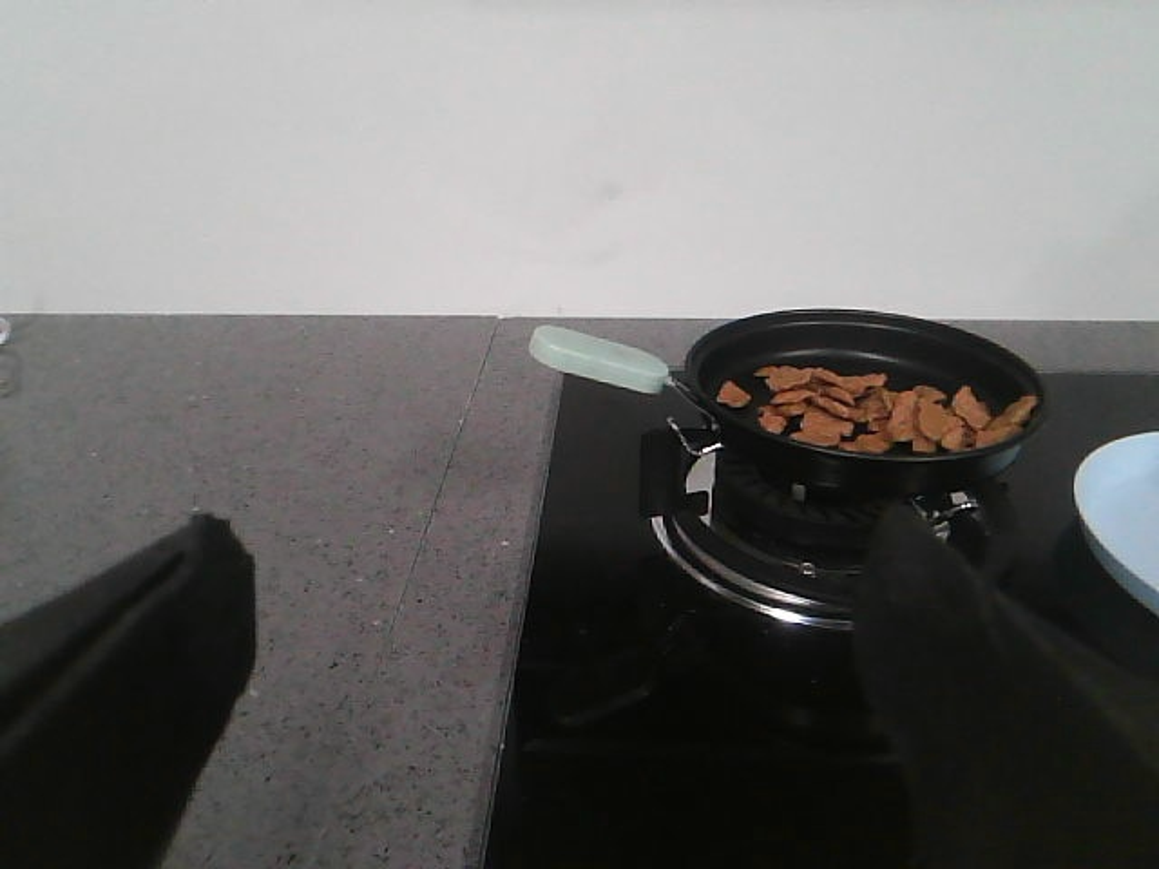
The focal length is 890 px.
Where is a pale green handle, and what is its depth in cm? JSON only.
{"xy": [569, 352], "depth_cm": 38.3}
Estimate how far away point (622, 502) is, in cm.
49.1
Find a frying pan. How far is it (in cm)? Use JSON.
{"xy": [915, 352], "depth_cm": 48.3}
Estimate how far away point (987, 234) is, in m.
0.674
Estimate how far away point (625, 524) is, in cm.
47.2
